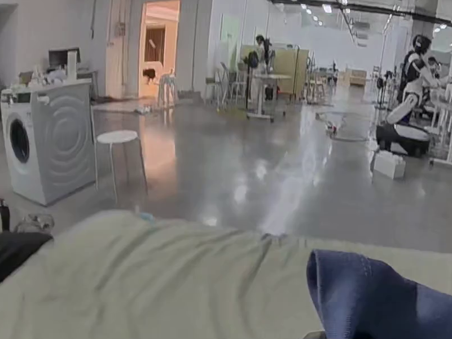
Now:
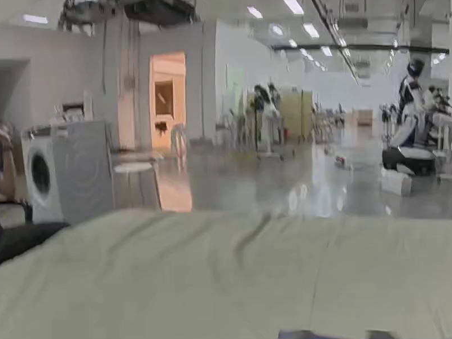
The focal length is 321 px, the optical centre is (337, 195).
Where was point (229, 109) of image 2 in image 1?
[222, 62]
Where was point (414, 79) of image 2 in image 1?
[419, 56]
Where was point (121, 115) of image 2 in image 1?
[109, 62]
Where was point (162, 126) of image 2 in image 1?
[150, 73]
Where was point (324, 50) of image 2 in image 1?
[325, 7]
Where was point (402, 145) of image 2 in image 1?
[398, 122]
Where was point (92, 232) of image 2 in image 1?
[76, 249]
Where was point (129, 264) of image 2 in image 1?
[122, 311]
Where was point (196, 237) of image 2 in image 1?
[191, 268]
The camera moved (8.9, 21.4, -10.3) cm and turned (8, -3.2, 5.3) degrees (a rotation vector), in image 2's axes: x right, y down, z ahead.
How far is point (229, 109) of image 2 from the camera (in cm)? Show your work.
Same point in image 1: (222, 62)
Lens distortion: too large to triangulate
Depth by eye: about 686.3 cm
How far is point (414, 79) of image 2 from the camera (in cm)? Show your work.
Same point in image 1: (419, 56)
Lens distortion: too large to triangulate
Depth by eye: about 400.1 cm
